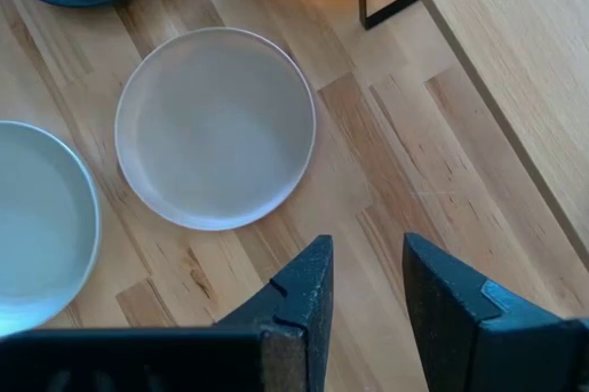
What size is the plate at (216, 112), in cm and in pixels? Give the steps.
Physical size ≈ 19.7 cm
Edge pixels: (215, 29), (215, 230)
Size in pixels = 230 - 29 = 201 px
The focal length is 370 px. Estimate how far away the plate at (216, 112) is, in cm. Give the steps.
Depth = focal length · physical size / size in pixels = 370 · 19.7 / 201 = 36.3 cm
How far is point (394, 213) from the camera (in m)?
0.345
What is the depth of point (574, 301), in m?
0.332
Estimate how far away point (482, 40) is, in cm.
20.0
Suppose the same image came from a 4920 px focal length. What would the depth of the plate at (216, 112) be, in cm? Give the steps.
Depth = focal length · physical size / size in pixels = 4920 · 19.7 / 201 = 482.2 cm
